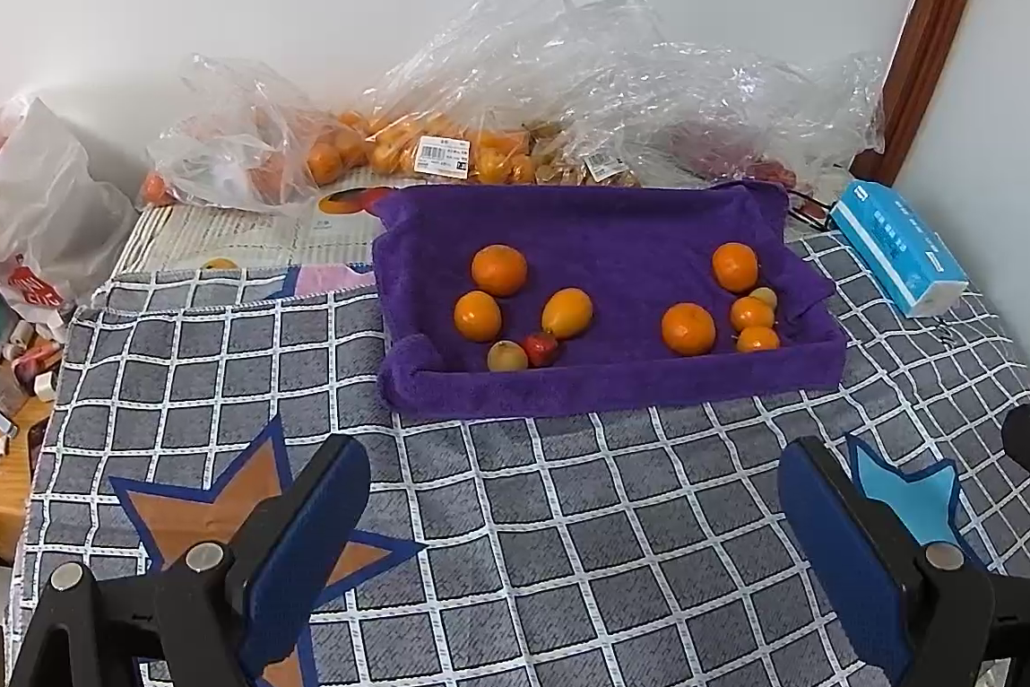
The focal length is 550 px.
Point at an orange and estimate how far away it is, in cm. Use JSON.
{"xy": [496, 268], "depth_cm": 40.0}
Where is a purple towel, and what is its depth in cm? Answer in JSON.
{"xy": [636, 247], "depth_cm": 48.9}
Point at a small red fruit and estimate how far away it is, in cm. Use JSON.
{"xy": [540, 349], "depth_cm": 36.2}
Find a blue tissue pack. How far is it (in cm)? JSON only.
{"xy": [899, 247], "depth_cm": 48.0}
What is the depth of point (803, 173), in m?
0.607
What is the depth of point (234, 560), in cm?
6.6
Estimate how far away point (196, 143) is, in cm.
33.7
